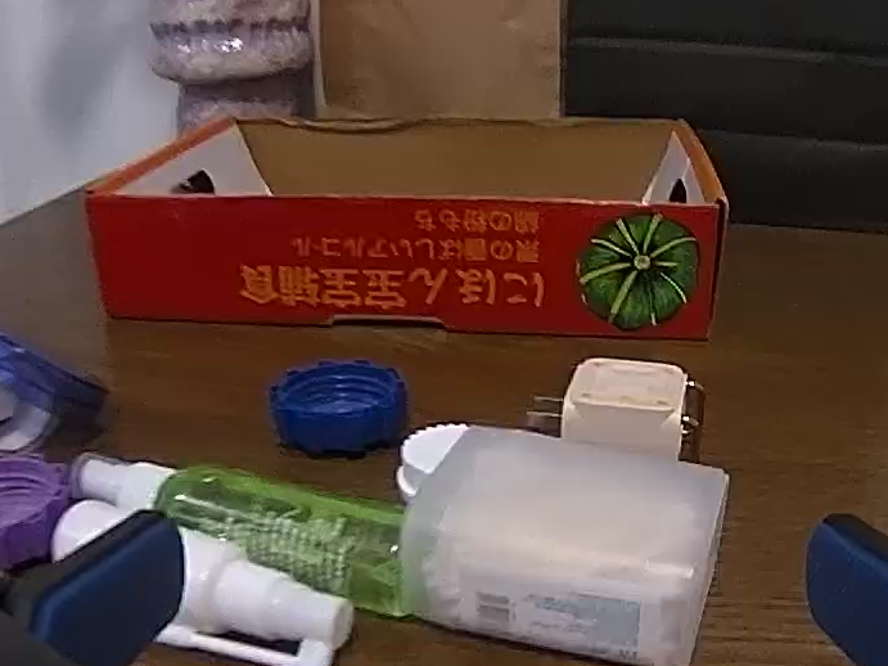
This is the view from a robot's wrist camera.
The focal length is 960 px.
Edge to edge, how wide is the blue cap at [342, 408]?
53 millimeters
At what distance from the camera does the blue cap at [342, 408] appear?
354 millimeters
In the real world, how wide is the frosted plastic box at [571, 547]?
86 millimeters
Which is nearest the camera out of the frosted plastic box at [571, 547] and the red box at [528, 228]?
the frosted plastic box
